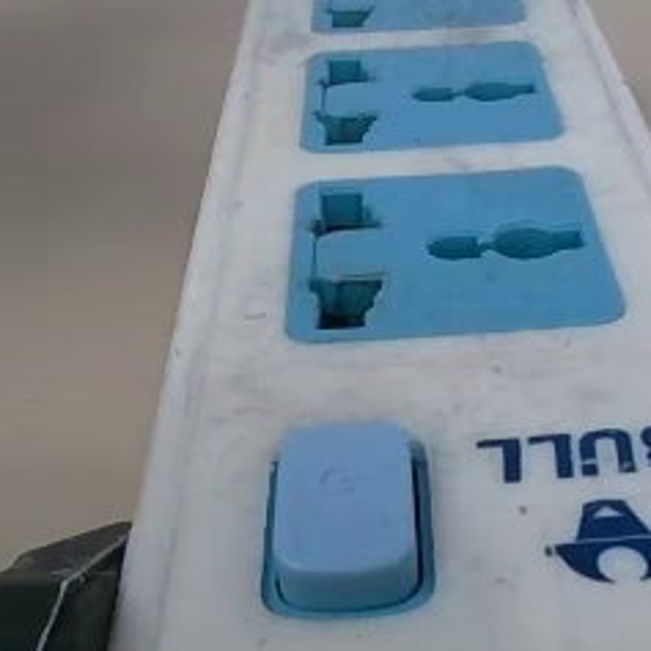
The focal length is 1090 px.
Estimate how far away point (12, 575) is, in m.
0.078
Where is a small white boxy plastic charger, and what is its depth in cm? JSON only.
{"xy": [498, 641], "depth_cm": 7.5}
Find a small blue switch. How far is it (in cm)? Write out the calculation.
Pixel: (347, 550)
Opposite edges: (270, 516), (418, 516)
Span in pixels = 418 - 270 = 148 px
True span ≈ 1.1 cm
Distance = focal length · true span / span in pixels = 1090 · 1.1 / 148 = 8.1 cm
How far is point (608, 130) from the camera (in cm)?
13.6
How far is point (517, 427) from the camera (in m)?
0.092
